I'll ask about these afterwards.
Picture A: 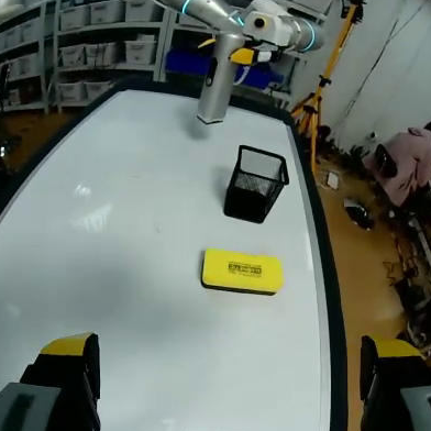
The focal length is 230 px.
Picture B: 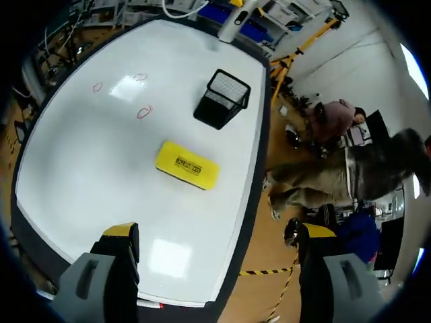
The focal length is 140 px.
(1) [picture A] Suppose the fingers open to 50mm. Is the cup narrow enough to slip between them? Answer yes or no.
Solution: No.
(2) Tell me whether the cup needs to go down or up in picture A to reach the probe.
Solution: up
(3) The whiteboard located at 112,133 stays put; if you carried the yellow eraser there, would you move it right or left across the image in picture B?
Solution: left
